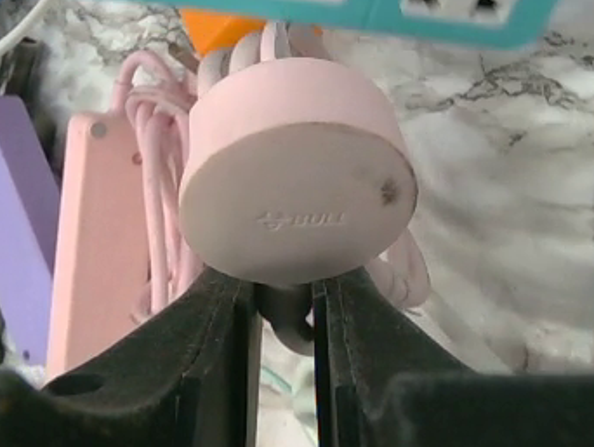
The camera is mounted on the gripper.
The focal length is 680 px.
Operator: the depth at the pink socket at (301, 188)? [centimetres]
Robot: 9.8 cm
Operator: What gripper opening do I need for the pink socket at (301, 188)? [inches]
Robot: 1.3 in
